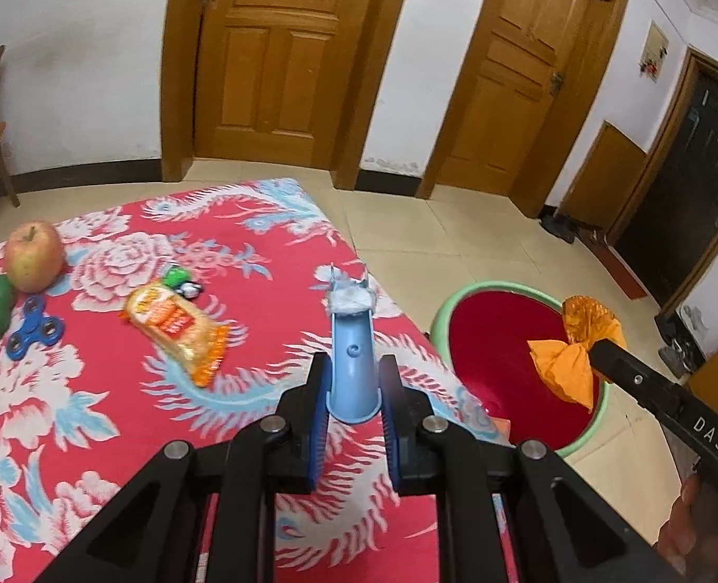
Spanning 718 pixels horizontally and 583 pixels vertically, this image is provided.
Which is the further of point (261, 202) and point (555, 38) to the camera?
point (555, 38)

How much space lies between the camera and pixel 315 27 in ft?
3.696

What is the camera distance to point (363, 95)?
1.234 m

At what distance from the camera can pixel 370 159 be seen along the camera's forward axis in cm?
149.0

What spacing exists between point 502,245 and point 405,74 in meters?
0.988

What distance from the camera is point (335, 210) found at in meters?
1.431

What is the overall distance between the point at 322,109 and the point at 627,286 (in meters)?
2.318

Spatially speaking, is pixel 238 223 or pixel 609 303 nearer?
pixel 238 223

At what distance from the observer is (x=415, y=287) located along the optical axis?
3.913 ft

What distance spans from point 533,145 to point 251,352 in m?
2.261

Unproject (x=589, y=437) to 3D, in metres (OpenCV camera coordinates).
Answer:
(0.251, 0.162, 0.259)

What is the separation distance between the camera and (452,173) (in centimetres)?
186.5

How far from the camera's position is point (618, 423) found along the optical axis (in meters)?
0.913

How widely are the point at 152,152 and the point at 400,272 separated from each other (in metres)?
1.281

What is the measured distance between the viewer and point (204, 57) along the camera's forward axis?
112.9cm

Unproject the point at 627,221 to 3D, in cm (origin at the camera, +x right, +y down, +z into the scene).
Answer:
(225.9, -56.3, 196.2)

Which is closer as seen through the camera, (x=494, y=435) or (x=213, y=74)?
(x=494, y=435)

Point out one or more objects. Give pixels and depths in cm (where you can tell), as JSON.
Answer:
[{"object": "light blue wrapper", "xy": [350, 353], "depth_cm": 12.0}, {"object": "orange snack packet", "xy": [174, 324], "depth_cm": 20.6}, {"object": "blue fidget spinner", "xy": [33, 334]}, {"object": "apple", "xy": [33, 257]}, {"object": "red floral tablecloth", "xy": [48, 405]}]
